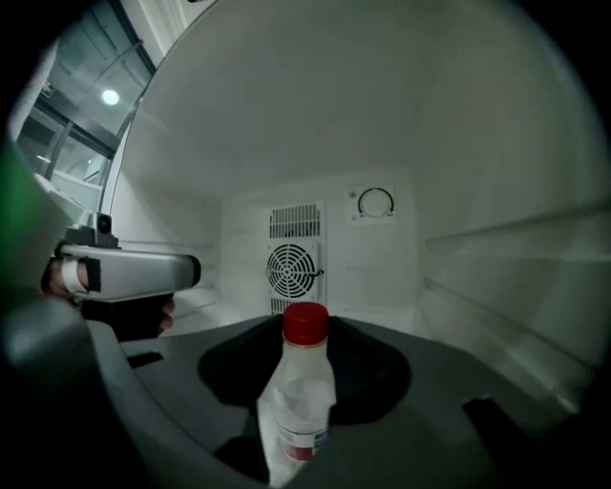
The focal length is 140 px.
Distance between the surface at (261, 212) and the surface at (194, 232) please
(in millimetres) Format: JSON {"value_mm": 137}
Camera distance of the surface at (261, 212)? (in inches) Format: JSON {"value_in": 9.6}
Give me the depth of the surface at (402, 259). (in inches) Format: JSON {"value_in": 6.2}
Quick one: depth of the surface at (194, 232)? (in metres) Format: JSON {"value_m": 0.229}
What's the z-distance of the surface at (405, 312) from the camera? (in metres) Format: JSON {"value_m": 0.147}
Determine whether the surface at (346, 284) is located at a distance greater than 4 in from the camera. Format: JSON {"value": true}
